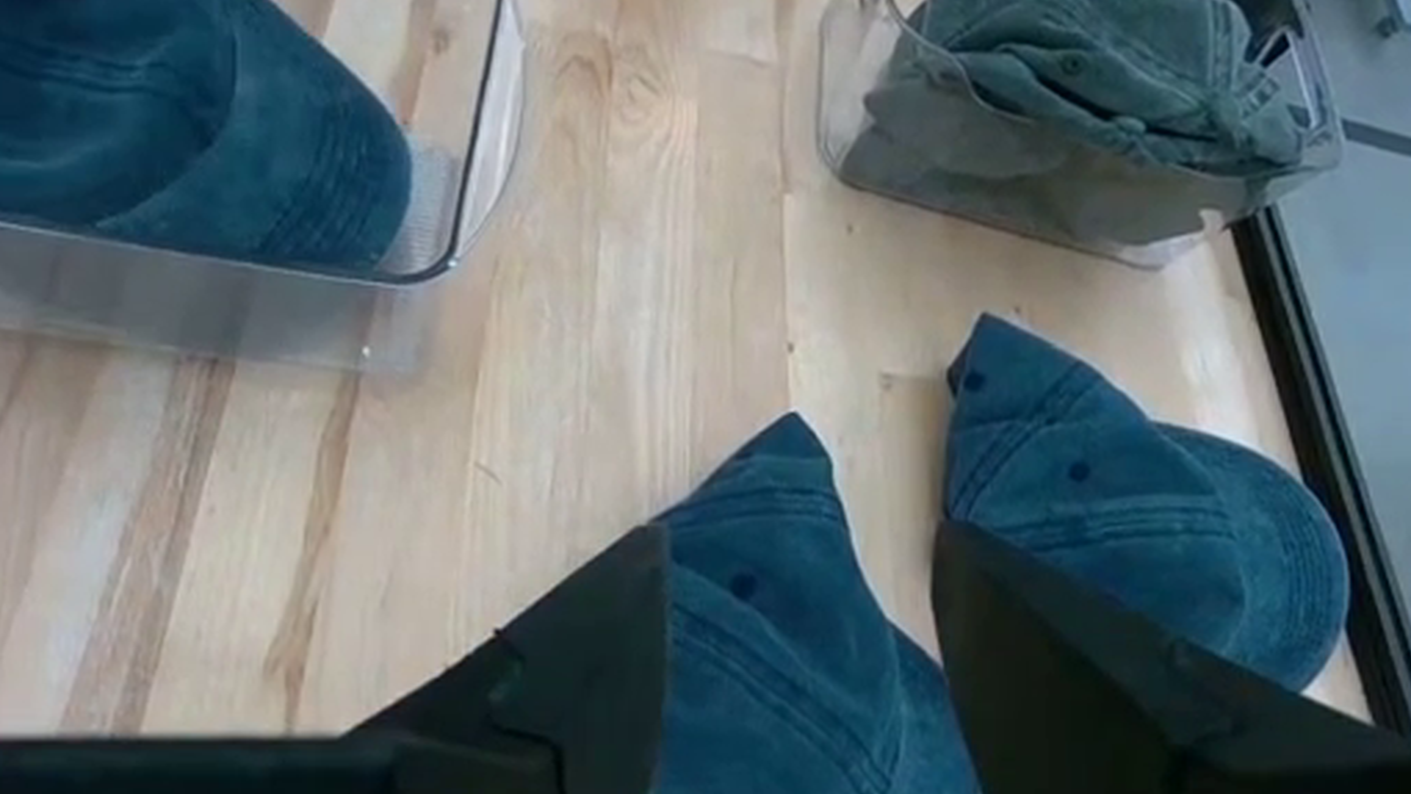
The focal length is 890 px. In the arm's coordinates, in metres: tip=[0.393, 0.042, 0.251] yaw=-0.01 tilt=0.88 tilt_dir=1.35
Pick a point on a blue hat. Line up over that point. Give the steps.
Blue hat: at (76, 84)
Going straight down, the gripper lands at: (573, 775)
Offset right in the image: about -0.190 m
Offset up in the image: about 0.197 m
Image right, in the arm's axes = (cos(yaw), sin(yaw)) = (cos(-0.01), sin(-0.01)) = (1.000, -0.010)
Image up, in the arm's axes = (-sin(yaw), cos(yaw)) = (0.010, 1.000)
Move = offset right * image right + offset up * image up = -0.190 * (1.000, -0.010) + 0.197 * (0.010, 1.000) = (-0.188, 0.199) m
Target = tip + move = (0.393, 0.042) + (-0.188, 0.199) = (0.205, 0.241) m
Distance to move = sqrt((-0.188)^2 + 0.199^2) = 0.274 m
Lined up before the move (within 0.02 m)? 0.274 >= 0.02, so no
